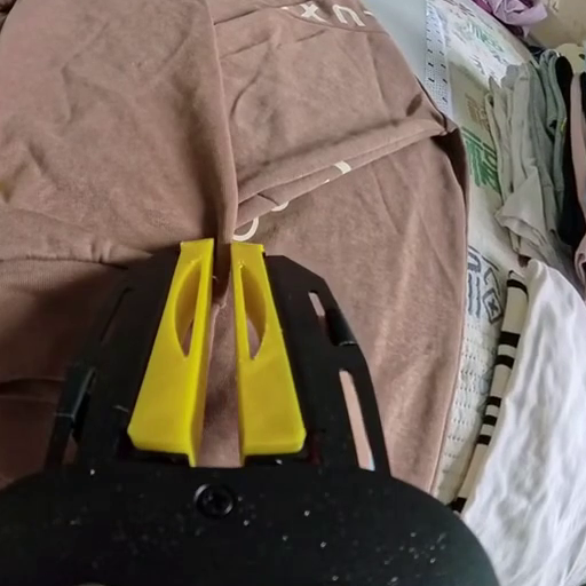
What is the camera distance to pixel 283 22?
1.021 ft

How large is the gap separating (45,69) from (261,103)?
0.191 meters

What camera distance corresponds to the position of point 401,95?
0.338m

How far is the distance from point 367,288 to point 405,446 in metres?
0.119

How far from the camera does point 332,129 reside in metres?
0.268

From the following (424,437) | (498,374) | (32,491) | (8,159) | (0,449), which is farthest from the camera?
(498,374)

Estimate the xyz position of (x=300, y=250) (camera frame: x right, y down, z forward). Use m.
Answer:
(0.006, -0.029, 0.222)

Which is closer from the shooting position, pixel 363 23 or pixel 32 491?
pixel 32 491

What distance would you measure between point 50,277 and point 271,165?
162 mm

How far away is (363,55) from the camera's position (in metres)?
0.346

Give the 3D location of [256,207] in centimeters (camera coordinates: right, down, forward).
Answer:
(-2.3, -5.7, 21.0)

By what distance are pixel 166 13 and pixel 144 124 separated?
0.191 m

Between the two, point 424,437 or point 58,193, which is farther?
point 424,437

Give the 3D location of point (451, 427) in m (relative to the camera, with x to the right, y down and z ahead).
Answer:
(0.144, 0.119, 0.263)

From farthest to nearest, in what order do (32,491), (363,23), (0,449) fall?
(363,23) > (0,449) > (32,491)

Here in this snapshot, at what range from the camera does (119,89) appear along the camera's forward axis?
0.614 feet

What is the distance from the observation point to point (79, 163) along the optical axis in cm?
15.2

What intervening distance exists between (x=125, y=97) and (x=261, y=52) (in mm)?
167

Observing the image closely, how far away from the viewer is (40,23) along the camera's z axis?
0.169 meters

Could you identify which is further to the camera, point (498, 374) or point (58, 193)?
point (498, 374)

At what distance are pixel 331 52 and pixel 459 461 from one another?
1.482ft

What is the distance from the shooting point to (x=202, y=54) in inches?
8.96

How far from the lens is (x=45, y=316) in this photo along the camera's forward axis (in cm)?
12.1
